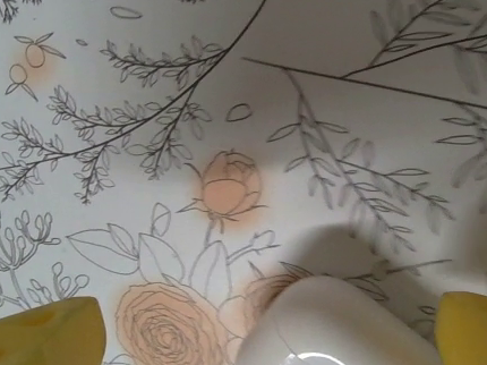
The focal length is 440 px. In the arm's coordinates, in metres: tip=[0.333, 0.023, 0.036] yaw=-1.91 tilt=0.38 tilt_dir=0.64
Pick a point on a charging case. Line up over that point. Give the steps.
Charging case: at (341, 363)
Going straight down, the gripper lands at: (294, 270)
Gap right in the image ≈ 0.014 m
Gap up in the image ≈ -0.012 m
Image right, in the arm's axes = (cos(yaw), sin(yaw)) = (cos(-1.91), sin(-1.91)) = (-0.333, -0.943)
Image up, in the arm's axes = (-sin(yaw), cos(yaw)) = (0.943, -0.333)
Move = gap right * image right + gap up * image up = 0.014 * (-0.333, -0.943) + (-0.012) * (0.943, -0.333) = (-0.016, -0.009) m
New position = tip + move = (0.333, 0.023) + (-0.016, -0.009) = (0.317, 0.014) m
Distance to move = sqrt((-0.016)^2 + (-0.009)^2) = 0.018 m
Lined up before moving (within 0.02 m)? 0.018 < 0.02, so yes
